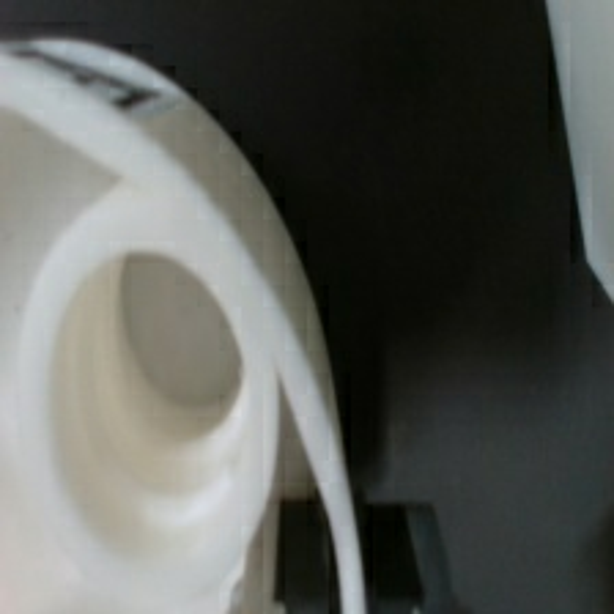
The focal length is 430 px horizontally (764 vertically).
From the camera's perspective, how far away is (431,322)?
0.292 feet

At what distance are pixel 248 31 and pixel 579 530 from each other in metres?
0.096

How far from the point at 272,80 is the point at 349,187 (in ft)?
0.060

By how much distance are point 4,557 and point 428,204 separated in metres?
0.087

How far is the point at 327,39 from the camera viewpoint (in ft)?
0.256

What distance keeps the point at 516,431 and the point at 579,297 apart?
0.020 meters

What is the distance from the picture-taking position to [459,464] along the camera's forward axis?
9.5 centimetres

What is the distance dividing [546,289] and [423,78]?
0.036 meters

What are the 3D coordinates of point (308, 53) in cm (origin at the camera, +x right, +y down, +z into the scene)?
(-0.1, -2.5, 7.8)

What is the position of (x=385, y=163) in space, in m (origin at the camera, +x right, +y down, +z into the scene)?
(0.014, -0.015, 0.083)

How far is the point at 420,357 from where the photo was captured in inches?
3.56

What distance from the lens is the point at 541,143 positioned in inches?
3.30

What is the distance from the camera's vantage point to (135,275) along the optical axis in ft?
0.229

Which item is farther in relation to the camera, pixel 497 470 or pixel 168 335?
pixel 497 470

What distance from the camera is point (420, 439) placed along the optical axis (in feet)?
0.308

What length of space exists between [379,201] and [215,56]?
0.112 ft

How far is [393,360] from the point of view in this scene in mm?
90

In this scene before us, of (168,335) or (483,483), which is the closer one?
(168,335)

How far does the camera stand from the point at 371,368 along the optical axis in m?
0.090

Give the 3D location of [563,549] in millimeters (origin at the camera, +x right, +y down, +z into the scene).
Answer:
(59, 32, 101)
